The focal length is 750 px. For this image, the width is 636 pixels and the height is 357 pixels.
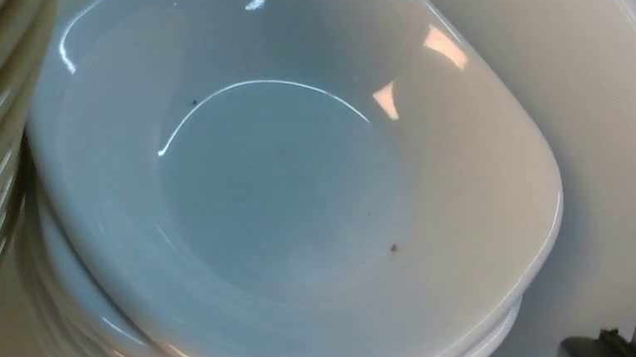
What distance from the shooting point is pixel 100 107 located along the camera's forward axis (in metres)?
0.179

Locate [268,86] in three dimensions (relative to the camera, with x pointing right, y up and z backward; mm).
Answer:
(-14, 27, -219)

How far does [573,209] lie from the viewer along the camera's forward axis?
0.213 m

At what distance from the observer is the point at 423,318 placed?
0.178 metres

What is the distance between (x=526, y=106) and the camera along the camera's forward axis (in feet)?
0.718

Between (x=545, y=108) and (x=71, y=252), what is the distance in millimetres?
134

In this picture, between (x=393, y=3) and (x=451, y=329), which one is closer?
(x=451, y=329)

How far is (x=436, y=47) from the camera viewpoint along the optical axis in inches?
8.43

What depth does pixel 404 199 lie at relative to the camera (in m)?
0.208

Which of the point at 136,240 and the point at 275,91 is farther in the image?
the point at 275,91

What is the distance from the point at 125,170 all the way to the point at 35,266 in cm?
3.0

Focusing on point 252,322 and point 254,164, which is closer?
point 252,322

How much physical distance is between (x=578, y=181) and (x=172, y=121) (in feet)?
0.370

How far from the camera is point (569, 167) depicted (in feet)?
0.693

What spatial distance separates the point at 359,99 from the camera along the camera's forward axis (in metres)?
0.222

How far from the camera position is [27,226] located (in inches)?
6.74

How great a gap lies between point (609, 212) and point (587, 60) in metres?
0.042

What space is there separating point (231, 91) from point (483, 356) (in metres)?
0.100

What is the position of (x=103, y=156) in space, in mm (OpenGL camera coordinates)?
(-49, 5, -174)

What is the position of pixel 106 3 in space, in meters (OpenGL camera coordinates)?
(-0.052, 0.043, -0.188)

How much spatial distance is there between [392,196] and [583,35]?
0.067 meters
